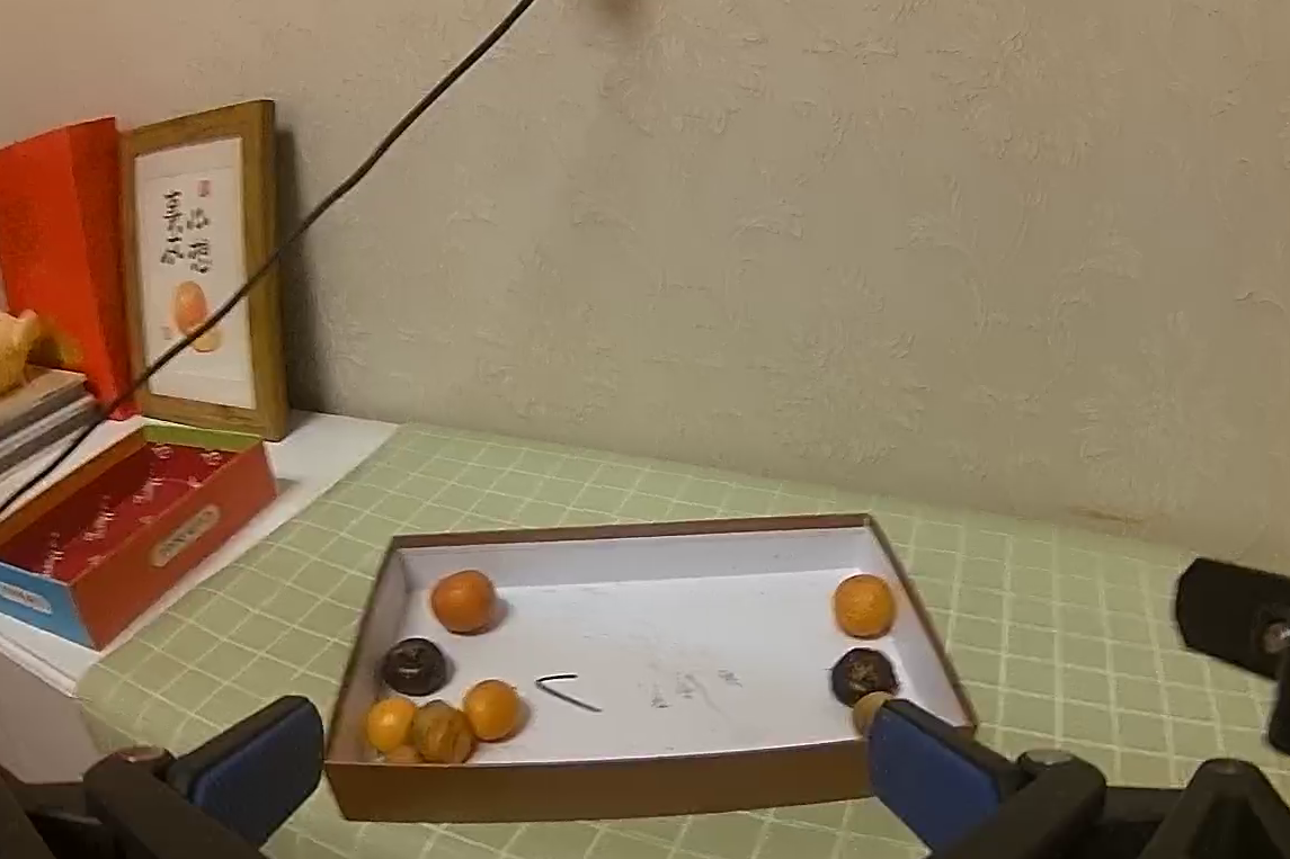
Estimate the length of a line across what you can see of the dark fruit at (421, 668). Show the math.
True span ~ 4.2 cm
Edges: (382, 659), (450, 676)
Span in pixels = sqrt((450 - 382)**2 + (676 - 659)**2) = 70 px
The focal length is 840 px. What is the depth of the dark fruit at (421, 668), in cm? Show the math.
Depth = focal length * true span / span in pixels = 840 * 4.2 / 70 = 50.4 cm
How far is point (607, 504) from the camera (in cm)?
66.3
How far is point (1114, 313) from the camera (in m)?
0.535
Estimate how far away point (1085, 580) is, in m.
0.544
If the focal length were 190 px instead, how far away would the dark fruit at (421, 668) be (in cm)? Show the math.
Depth = focal length * true span / span in pixels = 190 * 4.2 / 70 = 11.4 cm
